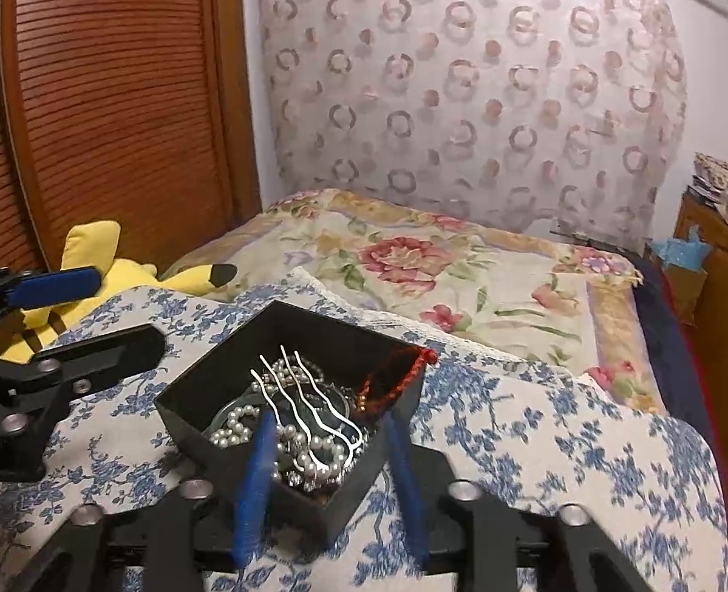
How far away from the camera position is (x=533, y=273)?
103.6 cm

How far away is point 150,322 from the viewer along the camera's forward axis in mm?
360

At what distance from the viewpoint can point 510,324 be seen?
0.827 m

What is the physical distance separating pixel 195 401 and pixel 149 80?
1.023 metres

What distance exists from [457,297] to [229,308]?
0.662 m

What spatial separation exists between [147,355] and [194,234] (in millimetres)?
1143

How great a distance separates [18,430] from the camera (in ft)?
0.193

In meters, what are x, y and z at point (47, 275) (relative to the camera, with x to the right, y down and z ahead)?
(-0.168, -0.016, 0.147)

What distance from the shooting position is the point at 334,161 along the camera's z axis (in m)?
2.083

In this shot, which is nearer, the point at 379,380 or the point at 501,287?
the point at 379,380

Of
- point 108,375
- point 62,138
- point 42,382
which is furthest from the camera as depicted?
point 62,138

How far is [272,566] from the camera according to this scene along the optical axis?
0.164 meters

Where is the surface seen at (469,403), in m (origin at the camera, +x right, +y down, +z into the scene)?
(0.083, 0.081, 0.274)

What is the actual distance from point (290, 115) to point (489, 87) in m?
1.136

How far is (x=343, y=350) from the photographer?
0.272 m

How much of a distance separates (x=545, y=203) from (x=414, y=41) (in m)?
1.078

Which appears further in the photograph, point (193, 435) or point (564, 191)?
point (564, 191)

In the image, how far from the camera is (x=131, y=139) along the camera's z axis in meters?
0.811

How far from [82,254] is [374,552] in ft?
2.071

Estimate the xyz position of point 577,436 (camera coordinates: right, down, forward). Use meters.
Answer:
(0.168, 0.103, 0.240)

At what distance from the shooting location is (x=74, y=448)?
213mm

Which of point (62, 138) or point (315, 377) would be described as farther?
point (62, 138)

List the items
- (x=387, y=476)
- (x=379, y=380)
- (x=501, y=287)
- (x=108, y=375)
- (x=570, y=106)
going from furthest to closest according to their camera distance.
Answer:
(x=570, y=106), (x=501, y=287), (x=379, y=380), (x=387, y=476), (x=108, y=375)
